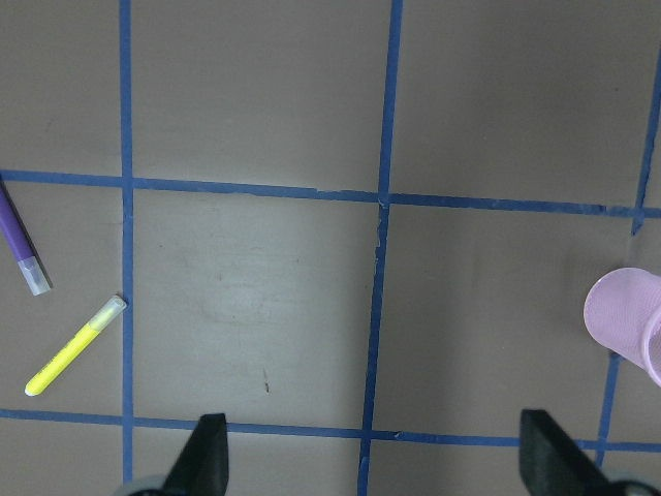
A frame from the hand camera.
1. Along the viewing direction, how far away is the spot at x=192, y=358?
around 473 mm
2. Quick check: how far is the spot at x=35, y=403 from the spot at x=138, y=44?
around 364 mm
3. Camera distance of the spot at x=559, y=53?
around 430 mm
